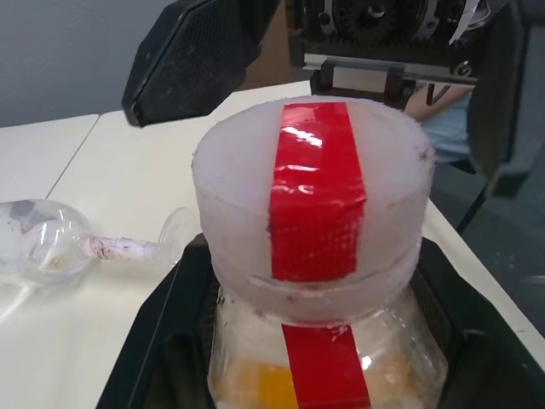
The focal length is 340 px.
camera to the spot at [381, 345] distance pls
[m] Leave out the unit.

0.062

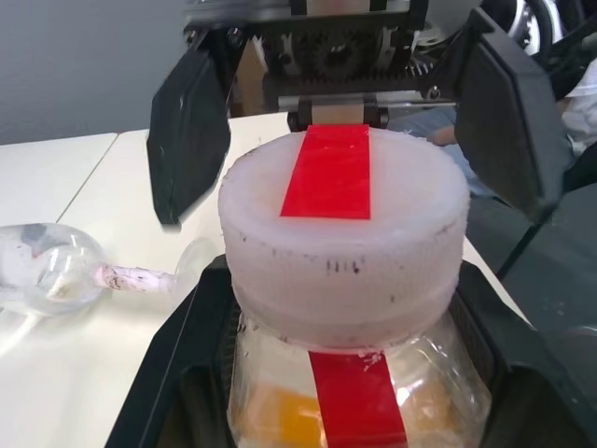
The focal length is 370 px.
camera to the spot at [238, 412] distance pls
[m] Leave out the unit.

0.063

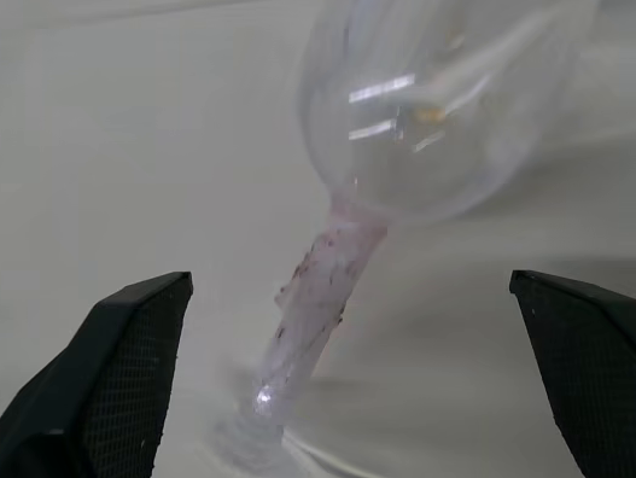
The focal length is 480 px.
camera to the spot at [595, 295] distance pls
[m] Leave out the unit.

0.081

